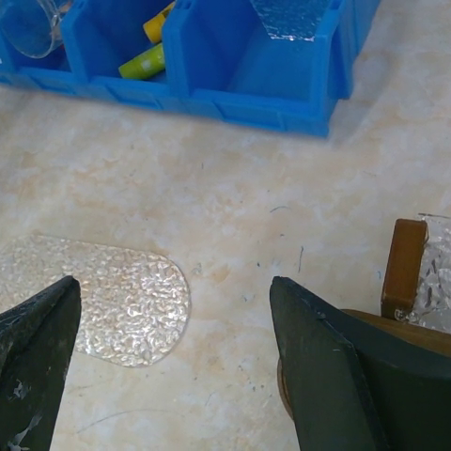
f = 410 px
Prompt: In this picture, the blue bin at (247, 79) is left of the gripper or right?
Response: right

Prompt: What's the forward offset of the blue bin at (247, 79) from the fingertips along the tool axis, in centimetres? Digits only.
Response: 34.5

